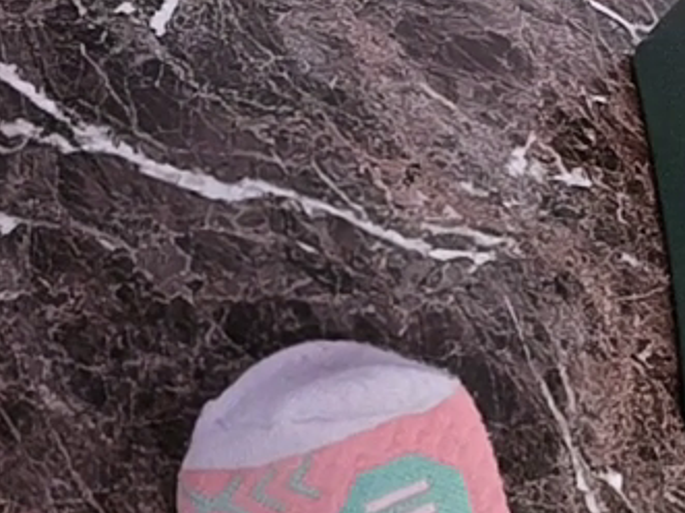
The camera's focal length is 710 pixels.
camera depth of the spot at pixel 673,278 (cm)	28
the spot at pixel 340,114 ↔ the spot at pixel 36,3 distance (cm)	12
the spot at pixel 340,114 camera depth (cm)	25
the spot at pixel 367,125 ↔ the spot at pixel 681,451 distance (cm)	18
